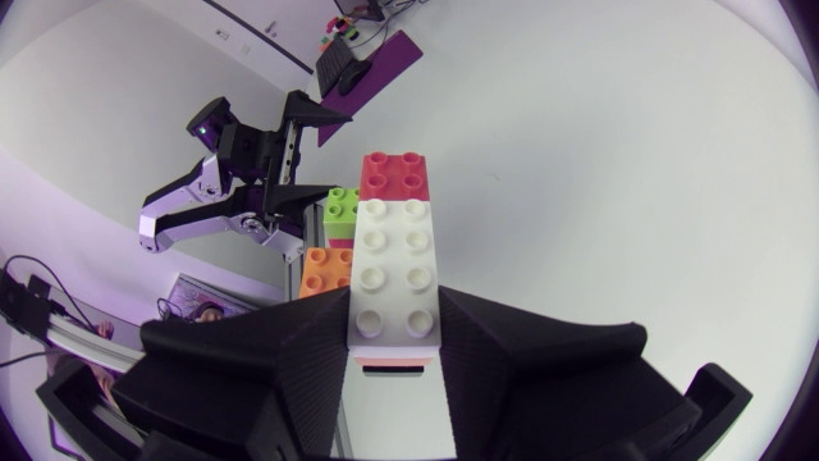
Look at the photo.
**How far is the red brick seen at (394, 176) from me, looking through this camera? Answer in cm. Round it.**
It's roughly 14 centimeters from the lens.

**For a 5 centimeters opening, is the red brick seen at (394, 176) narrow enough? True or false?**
true

